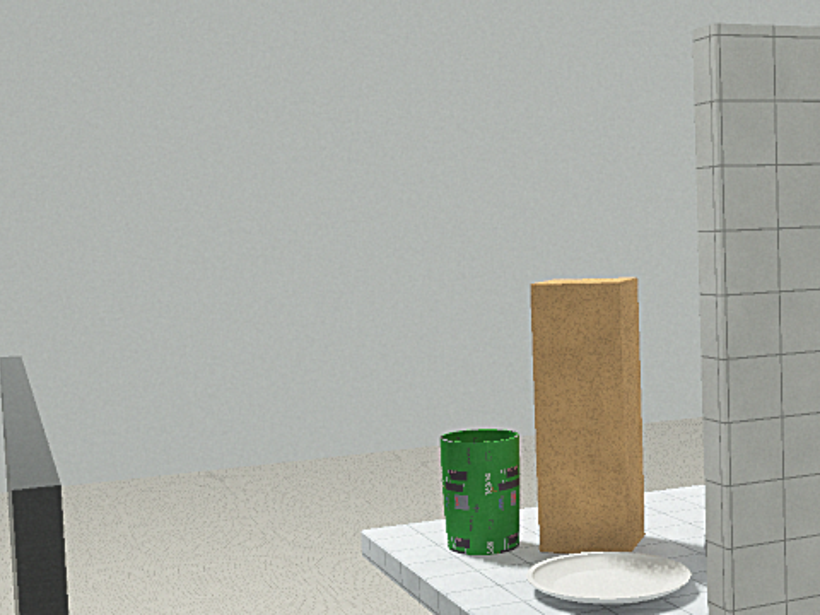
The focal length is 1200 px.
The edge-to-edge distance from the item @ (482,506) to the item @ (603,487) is 2.2 centimetres.
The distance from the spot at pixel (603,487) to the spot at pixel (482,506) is 11.7 centimetres.
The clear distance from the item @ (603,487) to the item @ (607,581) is 3.1 centimetres.
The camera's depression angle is 3 degrees.
